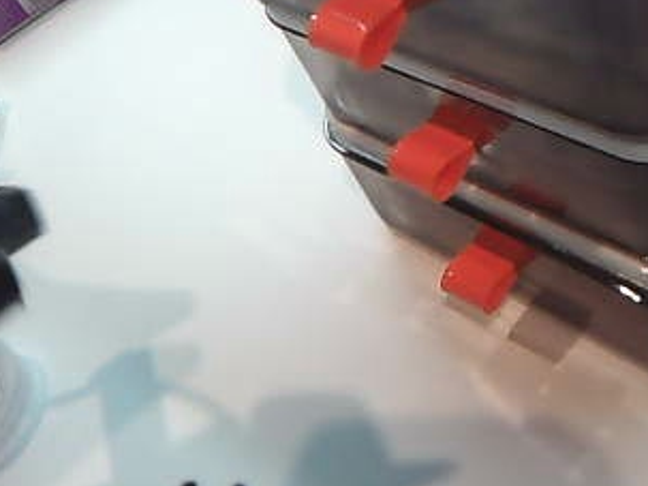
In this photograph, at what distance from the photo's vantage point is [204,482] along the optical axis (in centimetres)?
30.2

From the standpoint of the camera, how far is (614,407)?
0.881ft

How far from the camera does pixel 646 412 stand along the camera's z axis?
0.27 meters

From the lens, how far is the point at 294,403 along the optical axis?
30.6 cm

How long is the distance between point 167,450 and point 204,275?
0.07 metres

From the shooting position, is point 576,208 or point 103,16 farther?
point 103,16

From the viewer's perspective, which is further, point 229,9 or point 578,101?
point 229,9

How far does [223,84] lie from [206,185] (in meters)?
0.05

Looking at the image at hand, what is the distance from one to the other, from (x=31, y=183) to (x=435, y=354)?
0.678ft

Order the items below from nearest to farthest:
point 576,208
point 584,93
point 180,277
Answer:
point 584,93, point 576,208, point 180,277

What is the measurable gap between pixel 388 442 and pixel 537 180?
99 millimetres

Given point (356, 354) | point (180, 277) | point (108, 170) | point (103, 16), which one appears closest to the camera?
point (356, 354)

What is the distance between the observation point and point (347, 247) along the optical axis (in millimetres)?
332

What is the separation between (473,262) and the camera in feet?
0.89

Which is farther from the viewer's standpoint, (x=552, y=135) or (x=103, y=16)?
(x=103, y=16)

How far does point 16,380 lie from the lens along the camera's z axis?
34.5 centimetres

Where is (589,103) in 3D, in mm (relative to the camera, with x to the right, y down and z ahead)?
(49, -26, 180)

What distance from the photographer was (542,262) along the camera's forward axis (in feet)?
0.85

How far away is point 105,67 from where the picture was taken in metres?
0.44

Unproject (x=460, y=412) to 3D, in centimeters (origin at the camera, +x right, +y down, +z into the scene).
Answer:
(3.9, 4.8, 28.4)

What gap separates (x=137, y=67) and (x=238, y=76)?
57 mm

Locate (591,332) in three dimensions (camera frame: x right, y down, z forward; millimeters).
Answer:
(74, 25, 275)
